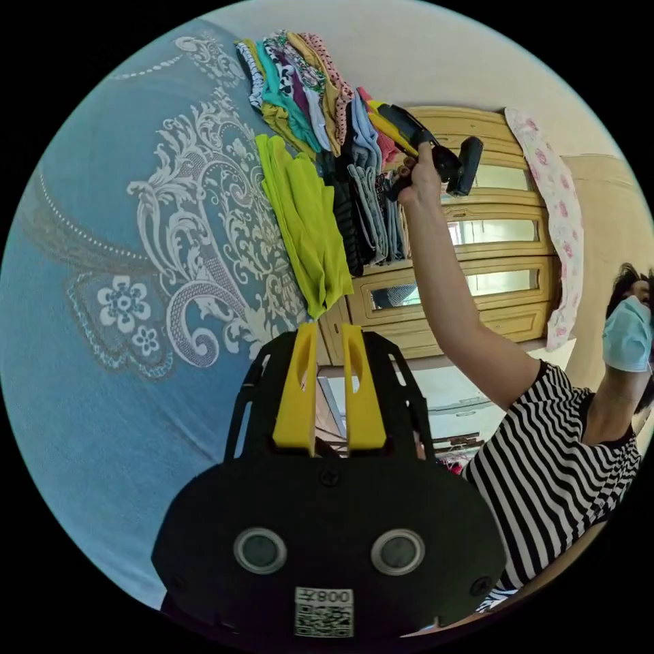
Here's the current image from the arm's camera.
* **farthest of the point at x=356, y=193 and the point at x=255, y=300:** The point at x=356, y=193.
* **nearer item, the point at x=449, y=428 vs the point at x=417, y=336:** The point at x=417, y=336.
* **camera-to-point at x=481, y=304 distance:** 117.2 cm.
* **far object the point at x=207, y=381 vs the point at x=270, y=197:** The point at x=270, y=197.
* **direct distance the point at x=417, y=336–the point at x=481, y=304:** 56.9 cm.
